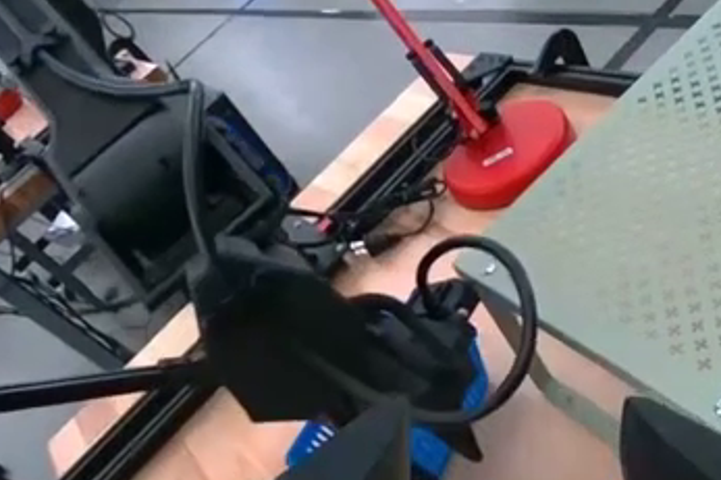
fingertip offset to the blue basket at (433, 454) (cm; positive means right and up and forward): (-3.1, -22.2, +34.1)
